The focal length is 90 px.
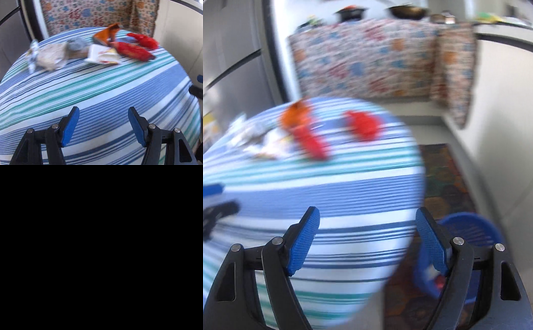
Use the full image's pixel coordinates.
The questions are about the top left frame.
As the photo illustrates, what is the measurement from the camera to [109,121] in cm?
13.9

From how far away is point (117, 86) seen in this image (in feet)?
0.598

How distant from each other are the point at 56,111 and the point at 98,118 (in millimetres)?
79

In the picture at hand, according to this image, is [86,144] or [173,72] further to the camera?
[173,72]

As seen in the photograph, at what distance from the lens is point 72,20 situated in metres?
0.745

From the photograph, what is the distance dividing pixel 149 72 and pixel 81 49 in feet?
0.590

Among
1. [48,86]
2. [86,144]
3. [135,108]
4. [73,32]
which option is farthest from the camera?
[73,32]

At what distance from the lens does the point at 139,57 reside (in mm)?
213

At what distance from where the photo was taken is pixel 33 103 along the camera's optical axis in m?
0.159

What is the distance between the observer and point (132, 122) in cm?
9.2

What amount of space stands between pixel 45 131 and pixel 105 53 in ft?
0.669

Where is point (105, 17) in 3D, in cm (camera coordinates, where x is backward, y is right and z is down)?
(-81.6, 3.6, -69.8)

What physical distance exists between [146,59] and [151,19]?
0.813 metres

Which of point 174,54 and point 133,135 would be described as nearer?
point 133,135

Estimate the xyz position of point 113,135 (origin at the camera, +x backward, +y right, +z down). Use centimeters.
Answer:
(-12.4, 1.8, 8.0)

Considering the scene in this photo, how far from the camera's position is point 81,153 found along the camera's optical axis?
105 millimetres

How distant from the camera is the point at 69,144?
114 mm
